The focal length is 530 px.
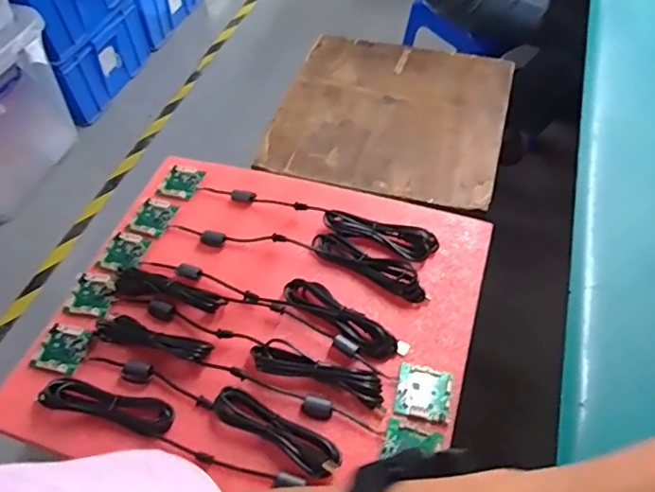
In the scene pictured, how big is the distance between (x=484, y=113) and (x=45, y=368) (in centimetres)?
82.0

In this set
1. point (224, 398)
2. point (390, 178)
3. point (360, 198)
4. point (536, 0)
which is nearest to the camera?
point (224, 398)

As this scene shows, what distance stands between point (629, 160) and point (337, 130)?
1.794 feet

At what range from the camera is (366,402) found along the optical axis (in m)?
0.57

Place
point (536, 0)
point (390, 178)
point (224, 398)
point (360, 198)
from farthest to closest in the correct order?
point (536, 0) > point (390, 178) > point (360, 198) > point (224, 398)

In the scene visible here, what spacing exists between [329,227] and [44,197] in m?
1.16

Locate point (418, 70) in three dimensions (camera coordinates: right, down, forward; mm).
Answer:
(185, -355, 1068)

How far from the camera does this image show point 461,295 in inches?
25.73

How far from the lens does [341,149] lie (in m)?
0.93

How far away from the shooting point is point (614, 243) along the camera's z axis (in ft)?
1.47

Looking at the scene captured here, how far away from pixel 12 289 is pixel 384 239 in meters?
1.17

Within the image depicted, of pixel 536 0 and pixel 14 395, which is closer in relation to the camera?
pixel 14 395

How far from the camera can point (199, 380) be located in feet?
1.98

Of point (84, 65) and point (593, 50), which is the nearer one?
point (593, 50)

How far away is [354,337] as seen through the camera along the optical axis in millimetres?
619

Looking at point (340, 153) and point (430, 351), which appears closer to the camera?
point (430, 351)

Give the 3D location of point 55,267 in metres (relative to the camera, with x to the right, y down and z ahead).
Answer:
(-0.703, 0.055, 1.364)

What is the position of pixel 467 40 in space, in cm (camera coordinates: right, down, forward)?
(32.5, -48.0, 123.1)

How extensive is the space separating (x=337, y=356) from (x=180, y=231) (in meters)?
0.28

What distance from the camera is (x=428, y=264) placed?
0.68 meters

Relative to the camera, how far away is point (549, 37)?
1.20 meters

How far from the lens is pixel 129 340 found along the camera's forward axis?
2.003 ft

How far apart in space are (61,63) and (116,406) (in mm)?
1340
